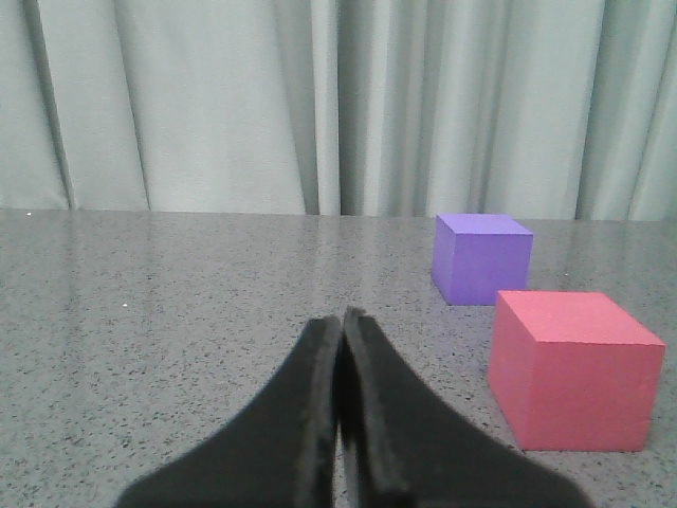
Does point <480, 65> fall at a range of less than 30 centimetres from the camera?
no
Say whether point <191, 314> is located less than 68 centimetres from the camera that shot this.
yes
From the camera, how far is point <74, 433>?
approximately 25.6 centimetres
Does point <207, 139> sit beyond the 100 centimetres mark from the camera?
no
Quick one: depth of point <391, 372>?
approximately 9.1 centimetres
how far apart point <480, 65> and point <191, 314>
approximately 45.5 centimetres
